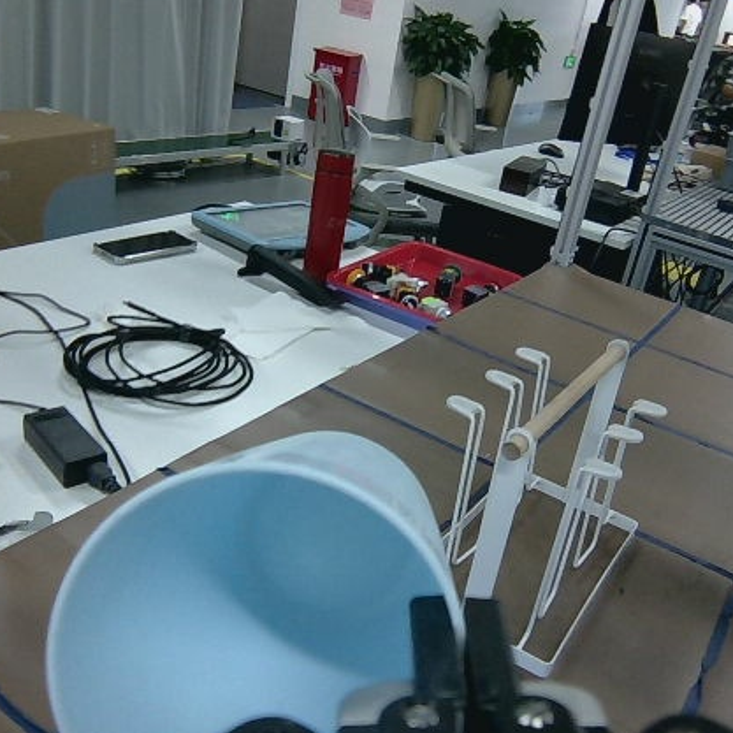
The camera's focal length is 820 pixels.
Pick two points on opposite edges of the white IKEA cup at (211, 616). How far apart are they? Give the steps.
True size ≈ 7.7 cm
Edges: (46, 664), (441, 551)
Size in the image = √((441 − 46)² + (664 − 551)²) = 411 px
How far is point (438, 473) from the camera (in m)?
0.81
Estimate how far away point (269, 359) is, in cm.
112.9
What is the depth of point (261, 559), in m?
0.21
